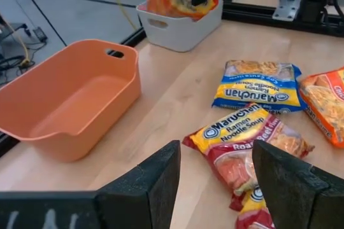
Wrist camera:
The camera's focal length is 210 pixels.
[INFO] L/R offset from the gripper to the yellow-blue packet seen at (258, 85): right by 8.4 centimetres
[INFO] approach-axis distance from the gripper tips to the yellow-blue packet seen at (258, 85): 23.1 centimetres
